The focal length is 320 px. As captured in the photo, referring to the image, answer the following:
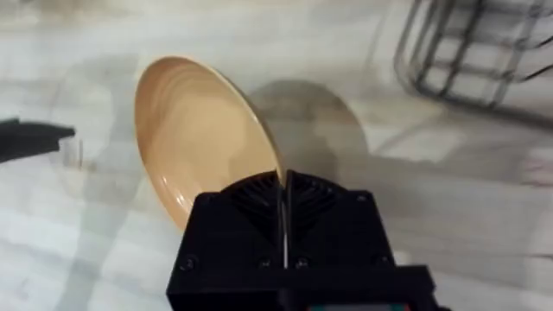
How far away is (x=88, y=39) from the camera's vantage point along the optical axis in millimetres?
489

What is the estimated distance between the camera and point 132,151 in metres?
0.454

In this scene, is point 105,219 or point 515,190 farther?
point 105,219

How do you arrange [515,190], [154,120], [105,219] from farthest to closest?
[105,219] → [515,190] → [154,120]

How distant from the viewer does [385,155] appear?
1.076ft

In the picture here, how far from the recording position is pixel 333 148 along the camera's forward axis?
0.348 m

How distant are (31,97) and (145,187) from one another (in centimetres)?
29.3

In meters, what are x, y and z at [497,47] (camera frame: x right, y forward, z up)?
(0.199, 0.289, 0.095)

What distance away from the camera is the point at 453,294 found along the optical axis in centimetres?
30.5

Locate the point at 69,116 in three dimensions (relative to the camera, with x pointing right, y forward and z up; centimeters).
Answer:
(-33.6, 50.3, 5.6)

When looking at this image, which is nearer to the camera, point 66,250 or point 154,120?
point 154,120

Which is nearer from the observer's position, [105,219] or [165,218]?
[165,218]

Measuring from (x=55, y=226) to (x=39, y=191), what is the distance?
70 millimetres

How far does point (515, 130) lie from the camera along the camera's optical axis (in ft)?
0.940

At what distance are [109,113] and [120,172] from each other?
9.1 centimetres

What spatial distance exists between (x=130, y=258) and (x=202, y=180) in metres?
0.289

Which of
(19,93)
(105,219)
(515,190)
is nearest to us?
(515,190)

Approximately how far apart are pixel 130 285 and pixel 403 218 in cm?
38.3

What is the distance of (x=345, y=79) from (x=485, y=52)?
5.15 inches

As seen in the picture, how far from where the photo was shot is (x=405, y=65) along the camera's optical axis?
32.0 cm

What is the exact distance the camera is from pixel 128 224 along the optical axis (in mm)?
455

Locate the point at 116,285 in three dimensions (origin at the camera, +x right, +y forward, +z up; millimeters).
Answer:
(-240, 461, -197)

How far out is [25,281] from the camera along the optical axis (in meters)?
0.536
